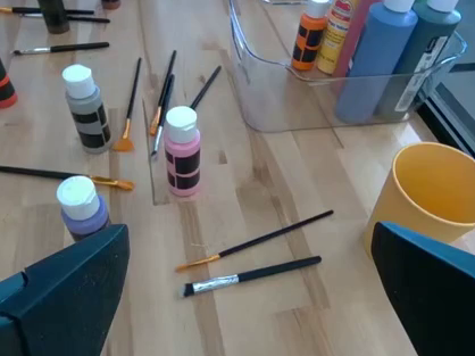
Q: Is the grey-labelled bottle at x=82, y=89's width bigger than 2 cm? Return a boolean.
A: true
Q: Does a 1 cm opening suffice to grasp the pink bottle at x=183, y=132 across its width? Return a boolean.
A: false
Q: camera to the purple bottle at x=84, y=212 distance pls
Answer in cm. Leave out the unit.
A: 26.8
